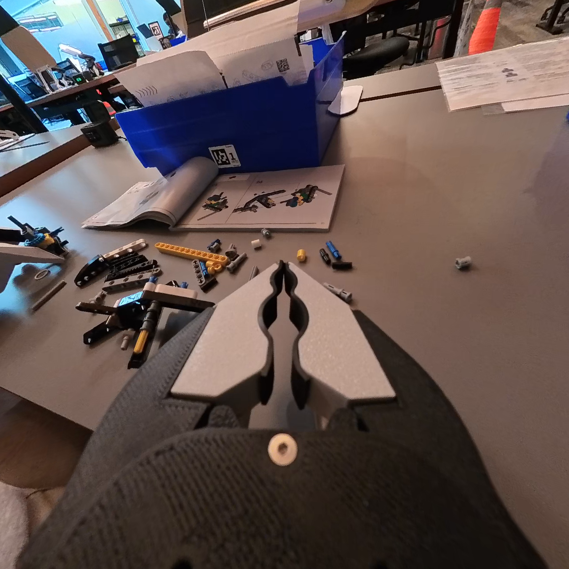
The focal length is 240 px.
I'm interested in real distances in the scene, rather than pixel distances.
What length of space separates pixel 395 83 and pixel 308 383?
2.025ft

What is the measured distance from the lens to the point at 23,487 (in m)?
0.184

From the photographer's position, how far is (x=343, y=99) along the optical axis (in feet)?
1.534

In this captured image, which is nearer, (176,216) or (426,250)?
(426,250)

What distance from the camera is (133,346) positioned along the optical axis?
0.634 feet

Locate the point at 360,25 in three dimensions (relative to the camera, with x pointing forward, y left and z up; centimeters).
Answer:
(144.2, -45.9, 156.4)

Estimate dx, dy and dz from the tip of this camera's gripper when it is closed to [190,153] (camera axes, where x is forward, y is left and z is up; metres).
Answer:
(0.193, 0.136, 0.175)

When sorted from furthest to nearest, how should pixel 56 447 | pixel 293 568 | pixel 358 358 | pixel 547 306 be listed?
pixel 56 447, pixel 547 306, pixel 358 358, pixel 293 568

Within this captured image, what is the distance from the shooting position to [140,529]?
0.131 ft

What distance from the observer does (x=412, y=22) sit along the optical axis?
4.094 feet

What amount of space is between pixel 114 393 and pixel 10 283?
0.273 meters

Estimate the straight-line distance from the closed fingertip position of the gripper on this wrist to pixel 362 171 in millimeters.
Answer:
203

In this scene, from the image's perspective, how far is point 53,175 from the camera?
1.951 ft

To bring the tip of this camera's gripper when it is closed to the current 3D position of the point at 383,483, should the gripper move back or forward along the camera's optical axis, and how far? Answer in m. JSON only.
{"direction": "back", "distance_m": 0.107}

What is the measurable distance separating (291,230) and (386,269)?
0.334ft

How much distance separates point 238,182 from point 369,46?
7.870 ft

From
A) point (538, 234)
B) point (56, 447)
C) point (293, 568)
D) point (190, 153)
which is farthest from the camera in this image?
point (190, 153)

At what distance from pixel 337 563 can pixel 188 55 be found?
1.166 feet

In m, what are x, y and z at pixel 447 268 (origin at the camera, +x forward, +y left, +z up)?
(0.175, -0.119, 0.012)

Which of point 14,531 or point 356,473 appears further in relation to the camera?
point 14,531

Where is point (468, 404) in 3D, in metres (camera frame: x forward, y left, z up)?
(0.121, -0.093, -0.061)

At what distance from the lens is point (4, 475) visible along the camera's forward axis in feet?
0.630

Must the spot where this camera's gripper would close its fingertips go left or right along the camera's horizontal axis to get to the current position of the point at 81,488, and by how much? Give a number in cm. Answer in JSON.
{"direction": "left", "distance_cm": 4.0}

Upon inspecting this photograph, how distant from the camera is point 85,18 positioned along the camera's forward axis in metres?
4.720

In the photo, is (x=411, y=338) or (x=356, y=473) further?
(x=411, y=338)

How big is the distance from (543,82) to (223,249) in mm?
494

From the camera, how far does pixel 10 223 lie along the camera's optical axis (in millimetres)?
438
